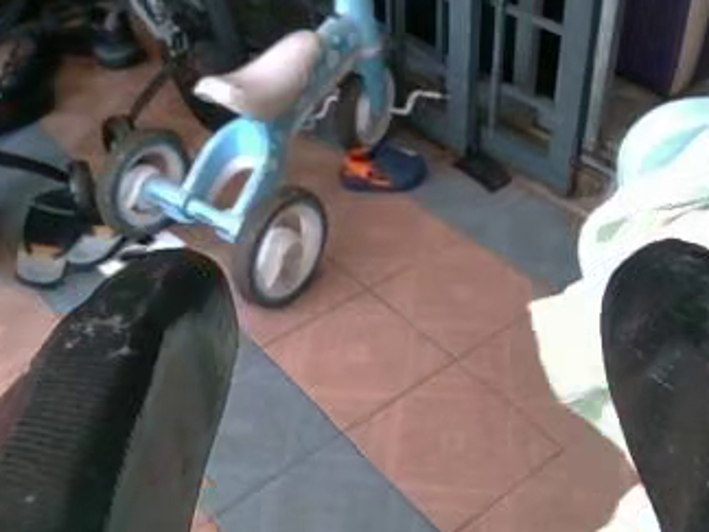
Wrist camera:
Query: How far away does the point at x=615, y=241 sit from the point where this was shot? (in centimeters)
Result: 41.7
Query: Measure how far the point at x=469, y=42 and the point at x=419, y=406 are from each other. (in centimeters)
Result: 60.1
Query: Is the point at x=469, y=42 nearer the camera than the point at x=226, y=373, or is it the reverse?
Result: point at x=226, y=373
Query: Depth estimate for the point at x=458, y=397, please. (in centimeters)
Result: 115.7
Query: Please tell me the depth of the point at x=419, y=406 as seen from the camera. (in centimeters)
Result: 114.9
Query: depth of the point at x=246, y=517
(in centimeters)
Result: 105.4
Query: For this image, is the point at x=432, y=399 less than 200 cm away from the camera? Answer yes or no.
Result: Yes
Query: What distance separates the point at x=246, y=517 from the point at x=226, y=373? (in centimeters)
Result: 99.6
